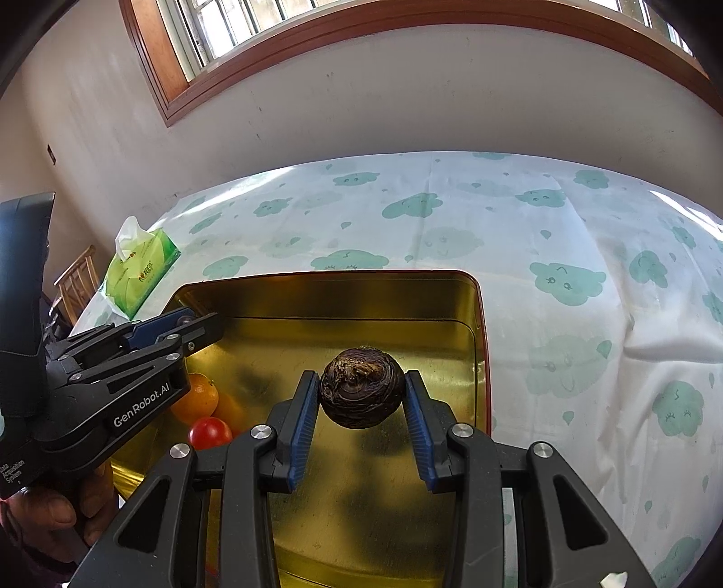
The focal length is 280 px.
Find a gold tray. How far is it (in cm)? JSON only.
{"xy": [316, 289], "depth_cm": 18.2}
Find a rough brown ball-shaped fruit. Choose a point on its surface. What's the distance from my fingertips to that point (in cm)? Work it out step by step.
Where the fingertips would meet: at (362, 384), depth ≈ 12.9 cm
Rough brown ball-shaped fruit: at (361, 387), depth ≈ 10.5 cm
Forward = object depth - fingertip depth = 10.5 - 12.9 = -2.4 cm
Right of the fingertips ≈ 0.0 cm
Down from the fingertips ≈ -0.6 cm
Distance = sqrt(forward^2 + right^2 + down^2) = sqrt((-2.4)^2 + 0.0^2 + (-0.6)^2) = 2.5 cm
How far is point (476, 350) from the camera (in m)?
0.158
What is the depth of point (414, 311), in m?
0.178
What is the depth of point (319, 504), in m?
0.126
